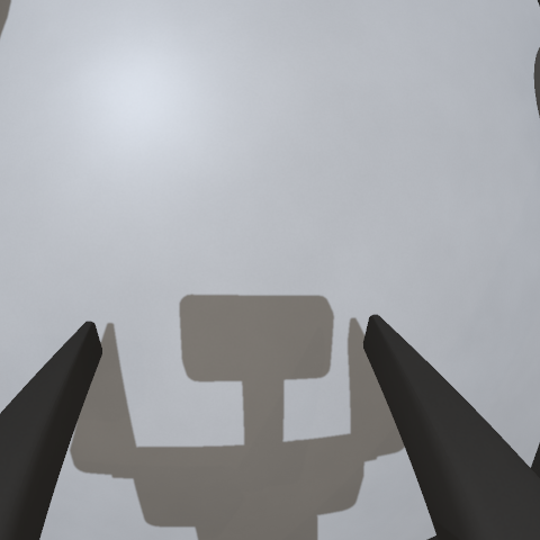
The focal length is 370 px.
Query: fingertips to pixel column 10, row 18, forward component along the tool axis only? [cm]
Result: 4.8 centimeters
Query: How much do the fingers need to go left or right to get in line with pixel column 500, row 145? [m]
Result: 0.121 meters right
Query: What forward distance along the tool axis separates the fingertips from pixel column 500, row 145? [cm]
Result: 5.2 centimeters
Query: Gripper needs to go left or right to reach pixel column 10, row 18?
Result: left
